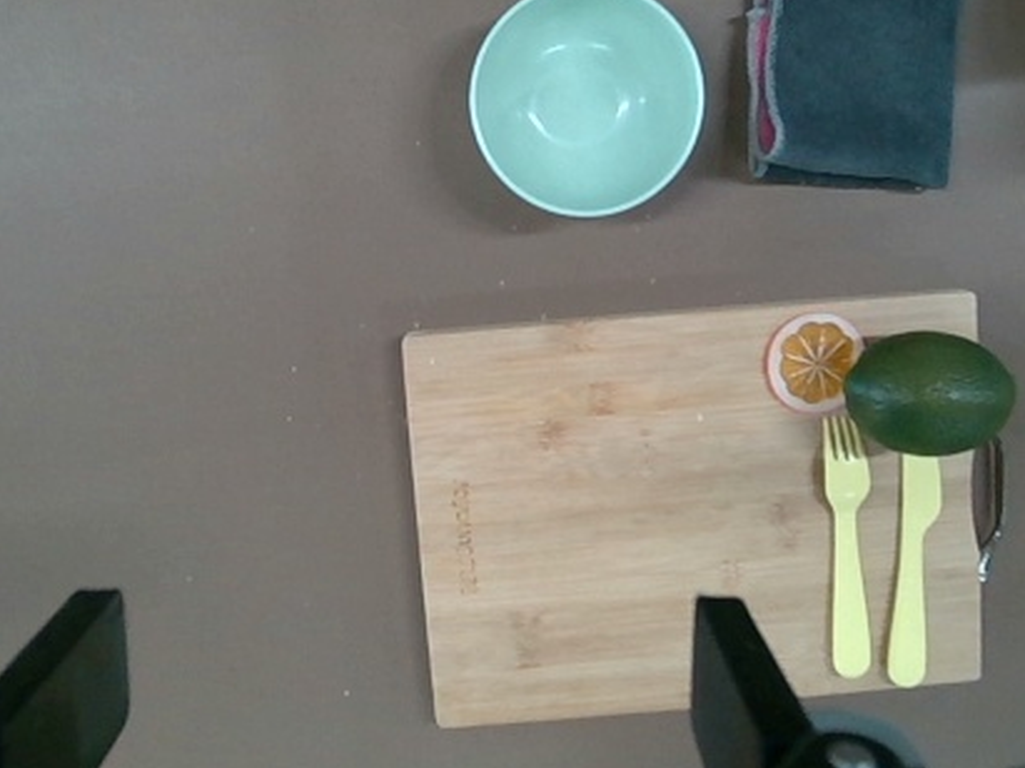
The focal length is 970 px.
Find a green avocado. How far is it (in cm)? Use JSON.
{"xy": [928, 390], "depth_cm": 49.5}
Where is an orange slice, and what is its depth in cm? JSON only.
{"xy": [811, 352], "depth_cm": 54.4}
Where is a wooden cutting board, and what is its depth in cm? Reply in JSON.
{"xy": [612, 465], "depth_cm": 55.4}
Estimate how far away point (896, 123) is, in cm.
52.8
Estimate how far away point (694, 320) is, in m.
0.546
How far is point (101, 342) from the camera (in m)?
0.555
